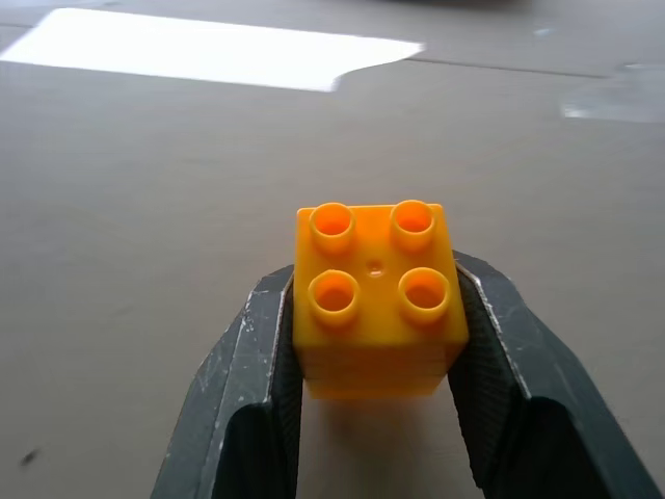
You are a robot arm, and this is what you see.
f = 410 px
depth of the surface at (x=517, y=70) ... 21.5 centimeters
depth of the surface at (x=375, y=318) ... 7.2 centimeters
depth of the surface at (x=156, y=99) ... 18.2 centimeters
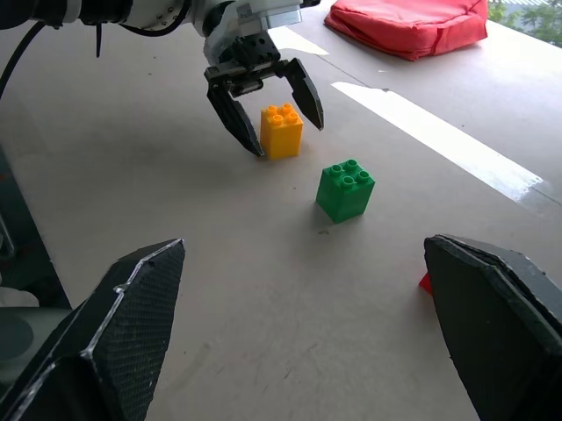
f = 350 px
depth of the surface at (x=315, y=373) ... 20.3 centimeters
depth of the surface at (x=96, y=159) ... 30.6 centimeters
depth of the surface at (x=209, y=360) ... 20.3 centimeters
